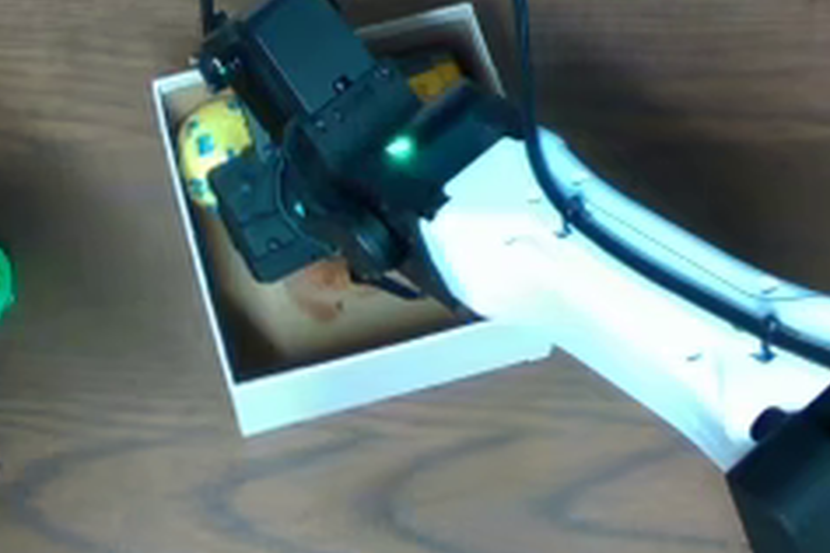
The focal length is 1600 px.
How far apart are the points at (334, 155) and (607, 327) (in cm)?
17.3
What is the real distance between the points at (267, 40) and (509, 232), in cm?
14.7
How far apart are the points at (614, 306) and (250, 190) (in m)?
0.289
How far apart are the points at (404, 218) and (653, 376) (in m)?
0.122
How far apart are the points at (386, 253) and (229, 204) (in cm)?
17.2
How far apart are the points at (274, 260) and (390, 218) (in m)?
0.177
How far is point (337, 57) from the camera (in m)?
0.679
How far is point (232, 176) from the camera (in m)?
0.793
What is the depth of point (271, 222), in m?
0.800
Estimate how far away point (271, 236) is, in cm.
80.0
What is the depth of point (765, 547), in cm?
49.2
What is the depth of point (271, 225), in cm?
80.0
